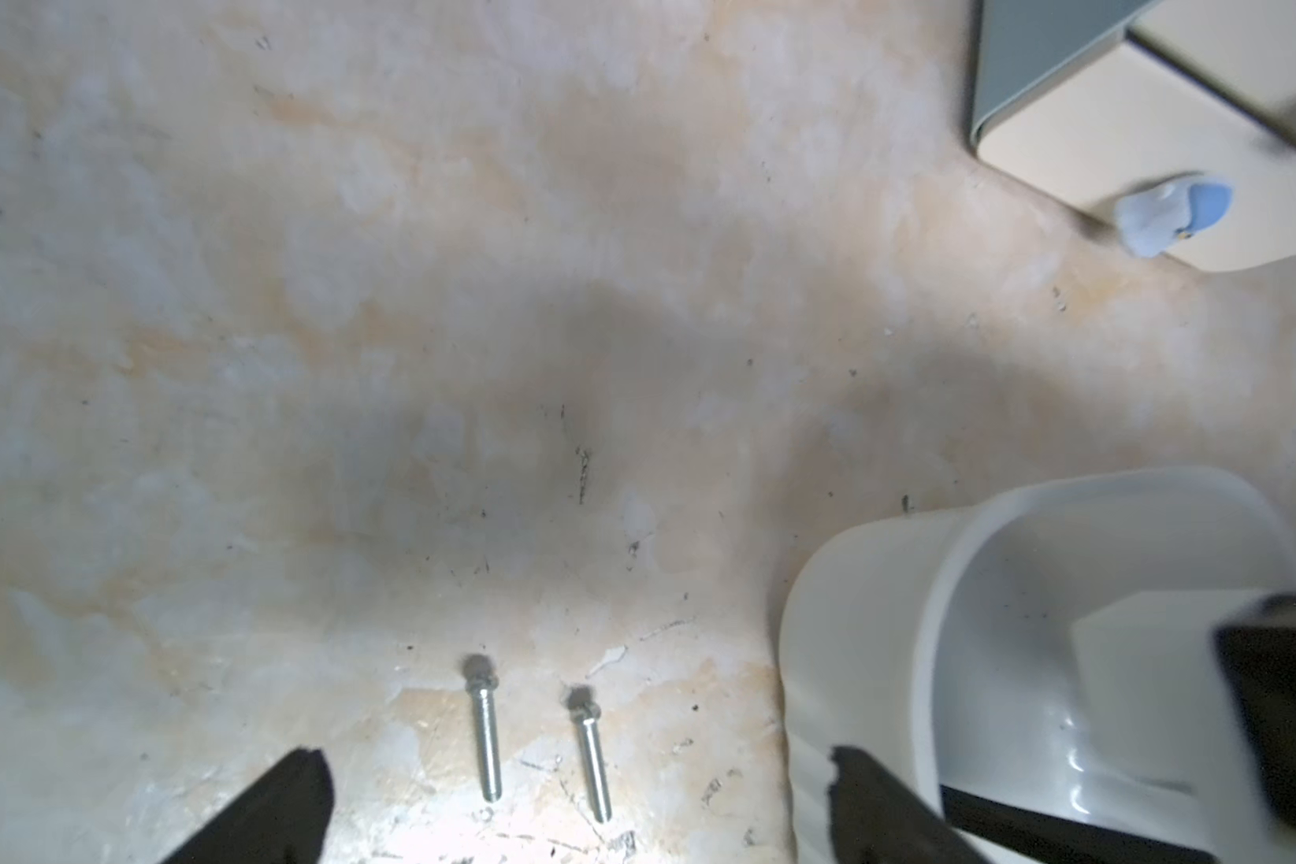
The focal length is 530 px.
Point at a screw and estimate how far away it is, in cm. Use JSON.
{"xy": [588, 710], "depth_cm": 15.8}
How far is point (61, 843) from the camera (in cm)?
12.5
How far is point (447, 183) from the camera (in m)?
0.16
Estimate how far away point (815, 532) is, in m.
0.19
